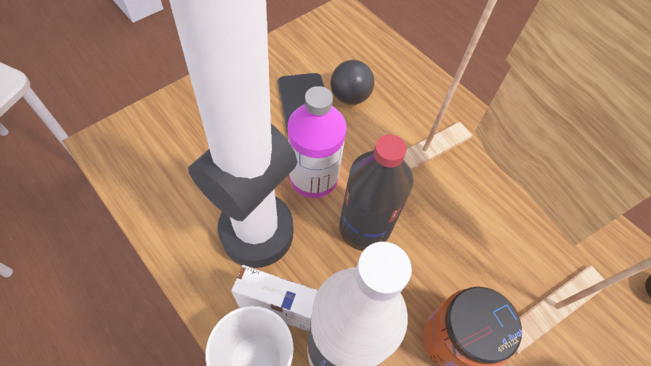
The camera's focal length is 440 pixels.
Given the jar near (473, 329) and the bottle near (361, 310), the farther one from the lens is the jar.
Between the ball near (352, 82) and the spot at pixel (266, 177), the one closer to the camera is the spot at pixel (266, 177).
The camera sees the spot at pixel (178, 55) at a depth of 1777 mm.
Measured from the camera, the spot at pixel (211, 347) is 437 mm away.
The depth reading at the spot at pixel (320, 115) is 483 mm.
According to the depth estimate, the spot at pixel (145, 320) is 1271 mm from the camera.
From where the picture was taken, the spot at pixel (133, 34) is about 1820 mm away.
